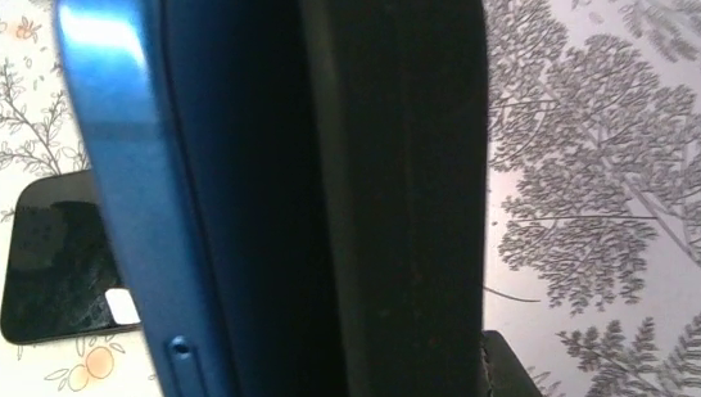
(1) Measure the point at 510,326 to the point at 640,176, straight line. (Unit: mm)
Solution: 77mm.
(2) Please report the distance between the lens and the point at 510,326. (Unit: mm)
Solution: 200mm.
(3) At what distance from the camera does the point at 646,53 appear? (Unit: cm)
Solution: 21.4cm.
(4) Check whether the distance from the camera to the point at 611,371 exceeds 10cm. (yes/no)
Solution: Yes.
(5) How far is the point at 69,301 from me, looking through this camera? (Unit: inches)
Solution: 9.5in.
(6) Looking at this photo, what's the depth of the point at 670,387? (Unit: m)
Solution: 0.181m.
